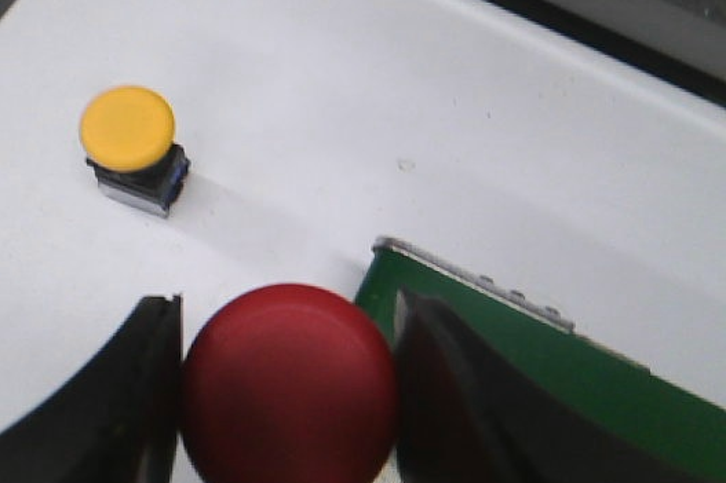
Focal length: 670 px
With y growing downward, would a filter keeping objects whose y is greater than the y of the yellow button at (127, 124) keep the red button at (289, 417)? Answer: yes
If the yellow button at (127, 124) is pushed straight away from the red button at (289, 417), which way does the yellow button at (127, 124) slide in the image, left or right? Answer: left
A curtain drawn sideways across the camera's view hides the red button at (289, 417) sooner than the yellow button at (127, 124). Was it drawn from the left or right? Answer: right
For a time-of-flight sensor at the lens, would the yellow button at (127, 124) or the red button at (289, 417) return its echo earlier? Answer the yellow button at (127, 124) or the red button at (289, 417). Answer: the red button
